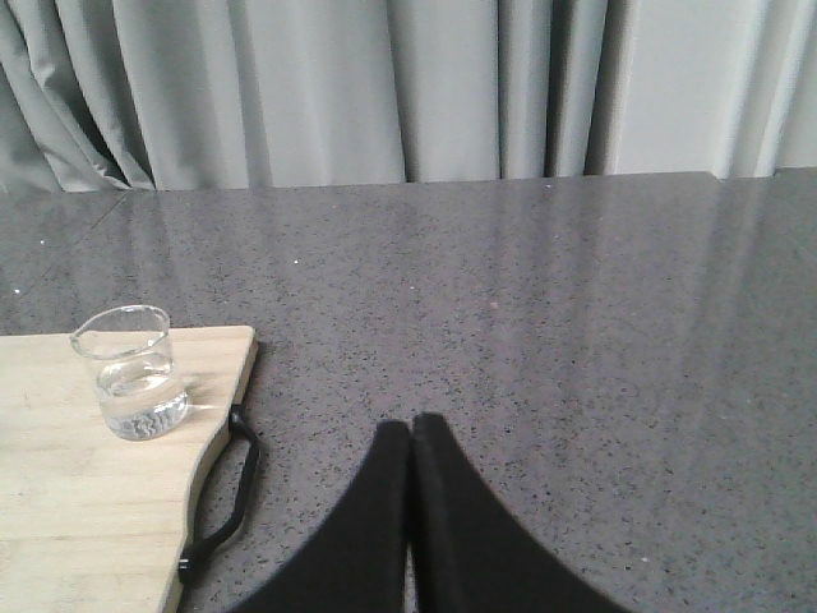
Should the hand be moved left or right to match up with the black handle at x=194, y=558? Left.
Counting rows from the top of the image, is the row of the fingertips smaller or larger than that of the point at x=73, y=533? Smaller.
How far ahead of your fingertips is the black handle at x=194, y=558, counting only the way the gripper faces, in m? 0.132 m.
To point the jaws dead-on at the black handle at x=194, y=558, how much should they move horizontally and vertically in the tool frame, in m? 0.100 m to the left and 0.146 m down.
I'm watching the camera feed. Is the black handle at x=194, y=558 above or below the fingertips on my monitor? Below.
